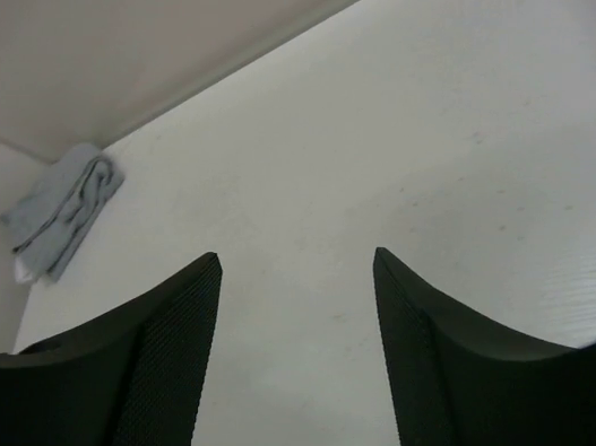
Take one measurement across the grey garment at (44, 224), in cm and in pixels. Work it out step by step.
Physical size ≈ 24.8 cm
Edge pixels: (15, 269), (96, 147)
Size in pixels = √((96 − 15)² + (269 − 147)²) = 146 px
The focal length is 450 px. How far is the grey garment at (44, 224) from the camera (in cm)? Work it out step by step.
Distance from the camera = focal length × physical size ÷ size in pixels = 450 × 24.8 ÷ 146 = 76.4 cm
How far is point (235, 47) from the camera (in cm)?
63.0
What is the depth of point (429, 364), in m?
0.080
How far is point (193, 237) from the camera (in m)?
0.543
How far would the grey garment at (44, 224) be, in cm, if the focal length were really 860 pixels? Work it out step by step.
Distance from the camera = focal length × physical size ÷ size in pixels = 860 × 24.8 ÷ 146 = 146.1 cm
